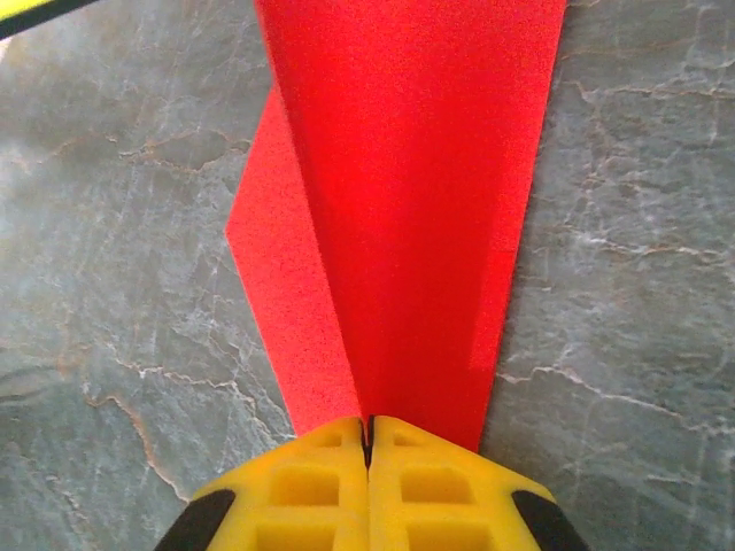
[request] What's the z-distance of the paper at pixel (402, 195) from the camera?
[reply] 0.105 metres.
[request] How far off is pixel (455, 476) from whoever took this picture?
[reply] 0.070 metres.
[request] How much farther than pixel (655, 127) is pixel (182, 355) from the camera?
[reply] 0.064 metres.
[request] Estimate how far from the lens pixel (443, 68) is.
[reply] 0.106 metres.
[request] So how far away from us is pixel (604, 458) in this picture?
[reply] 0.075 metres.
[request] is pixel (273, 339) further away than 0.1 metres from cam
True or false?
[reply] True.
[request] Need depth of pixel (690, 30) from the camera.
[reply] 0.084 metres.
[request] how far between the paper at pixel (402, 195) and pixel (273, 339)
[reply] 0.054 metres.
